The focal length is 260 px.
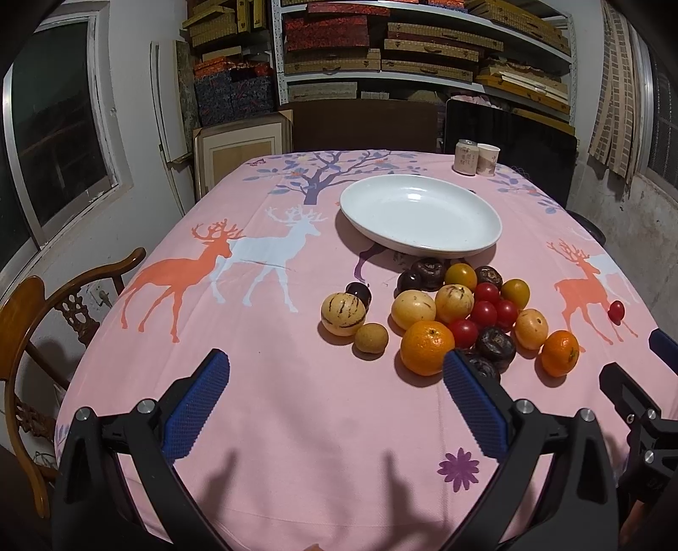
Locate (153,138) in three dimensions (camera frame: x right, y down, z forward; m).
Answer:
(-1.020, -0.790, 1.037)

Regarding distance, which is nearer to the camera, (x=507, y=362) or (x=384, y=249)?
(x=507, y=362)

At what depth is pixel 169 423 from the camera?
5.8 cm

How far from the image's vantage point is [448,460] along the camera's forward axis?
144mm

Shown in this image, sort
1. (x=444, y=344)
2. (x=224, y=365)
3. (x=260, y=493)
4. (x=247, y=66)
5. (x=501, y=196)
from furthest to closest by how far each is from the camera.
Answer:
(x=247, y=66)
(x=501, y=196)
(x=444, y=344)
(x=260, y=493)
(x=224, y=365)

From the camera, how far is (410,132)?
1.266m

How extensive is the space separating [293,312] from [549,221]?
54.4 centimetres

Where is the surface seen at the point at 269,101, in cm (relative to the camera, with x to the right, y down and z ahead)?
(-40.2, -108.8, 128.6)

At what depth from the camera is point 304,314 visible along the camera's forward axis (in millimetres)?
264

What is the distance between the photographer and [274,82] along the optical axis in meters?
1.209

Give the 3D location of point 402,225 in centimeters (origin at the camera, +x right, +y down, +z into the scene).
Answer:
(10.2, -8.2, 38.0)

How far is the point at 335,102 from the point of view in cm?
121.4

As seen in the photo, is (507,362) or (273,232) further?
(273,232)

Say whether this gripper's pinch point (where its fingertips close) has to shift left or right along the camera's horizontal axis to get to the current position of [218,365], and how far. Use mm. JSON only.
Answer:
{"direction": "left", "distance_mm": 49}

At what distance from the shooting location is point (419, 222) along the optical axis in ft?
1.263

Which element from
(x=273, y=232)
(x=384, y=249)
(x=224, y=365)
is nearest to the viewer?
(x=224, y=365)

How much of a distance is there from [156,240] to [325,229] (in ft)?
4.382

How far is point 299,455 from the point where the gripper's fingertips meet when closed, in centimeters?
9.9

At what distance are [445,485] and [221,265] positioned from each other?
344 mm

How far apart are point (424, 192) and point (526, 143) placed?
1317mm

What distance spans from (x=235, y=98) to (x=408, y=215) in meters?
1.547

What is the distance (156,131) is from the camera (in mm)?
1047

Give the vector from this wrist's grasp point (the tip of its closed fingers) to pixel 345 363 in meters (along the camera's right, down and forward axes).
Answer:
(0.010, 0.039, 0.089)

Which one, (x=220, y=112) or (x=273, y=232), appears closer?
(x=273, y=232)

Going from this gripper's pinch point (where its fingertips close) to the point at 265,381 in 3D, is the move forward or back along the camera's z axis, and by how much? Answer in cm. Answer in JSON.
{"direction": "forward", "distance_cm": 7.4}

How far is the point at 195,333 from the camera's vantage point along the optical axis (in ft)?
0.779

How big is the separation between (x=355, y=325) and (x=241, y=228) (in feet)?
0.865
